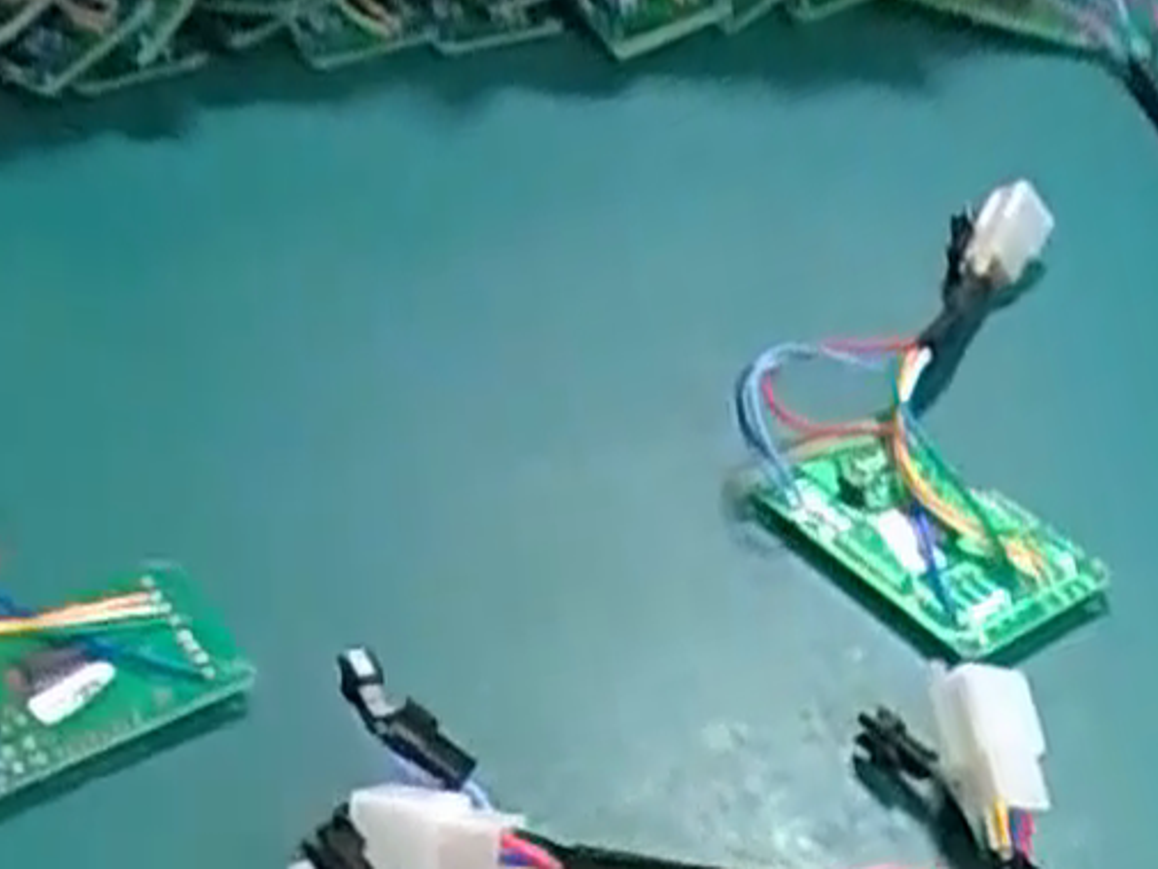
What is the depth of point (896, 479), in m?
0.465
